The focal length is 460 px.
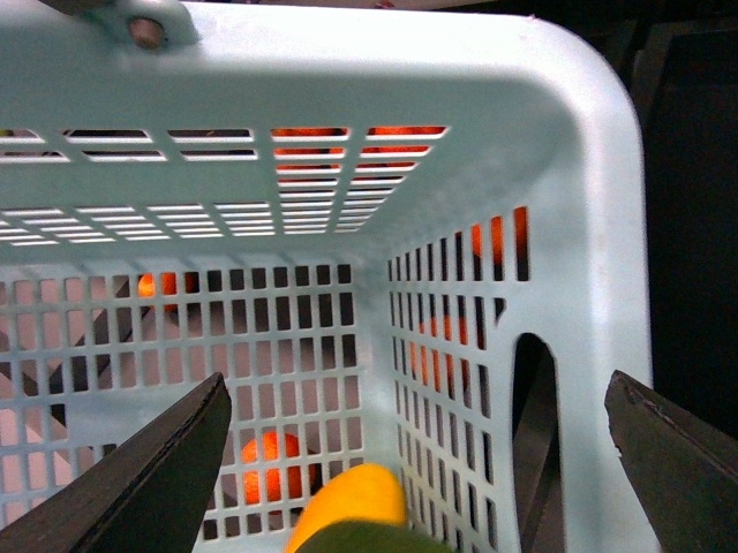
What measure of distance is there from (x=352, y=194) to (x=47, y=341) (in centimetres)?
29.6

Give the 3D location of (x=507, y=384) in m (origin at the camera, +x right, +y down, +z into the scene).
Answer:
(0.057, 0.042, 0.188)

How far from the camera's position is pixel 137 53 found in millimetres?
101

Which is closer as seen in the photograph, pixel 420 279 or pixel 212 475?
pixel 212 475

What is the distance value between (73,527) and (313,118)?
10.7cm

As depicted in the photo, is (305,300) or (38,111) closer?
(38,111)

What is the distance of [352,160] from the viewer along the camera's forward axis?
16.3 cm

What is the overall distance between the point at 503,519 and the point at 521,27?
19.0cm

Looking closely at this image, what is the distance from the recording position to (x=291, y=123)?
13.1cm

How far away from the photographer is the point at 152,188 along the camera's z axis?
6.89 inches

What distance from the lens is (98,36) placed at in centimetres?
9.6

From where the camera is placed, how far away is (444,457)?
0.248 meters

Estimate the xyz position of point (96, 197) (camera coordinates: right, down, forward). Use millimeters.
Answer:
(-107, -33, 178)

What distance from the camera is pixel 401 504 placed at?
286mm

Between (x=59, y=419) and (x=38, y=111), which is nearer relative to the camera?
(x=38, y=111)

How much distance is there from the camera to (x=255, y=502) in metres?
0.322

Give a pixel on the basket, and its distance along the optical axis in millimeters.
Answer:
(577, 138), 128 millimeters

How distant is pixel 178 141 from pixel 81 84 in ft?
0.107
